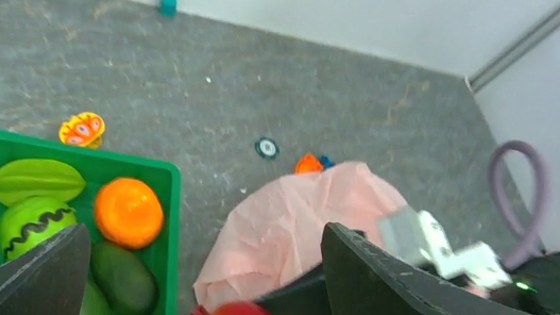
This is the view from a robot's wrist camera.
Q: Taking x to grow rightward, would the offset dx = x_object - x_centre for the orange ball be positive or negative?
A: Negative.
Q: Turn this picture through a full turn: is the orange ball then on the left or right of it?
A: Left.
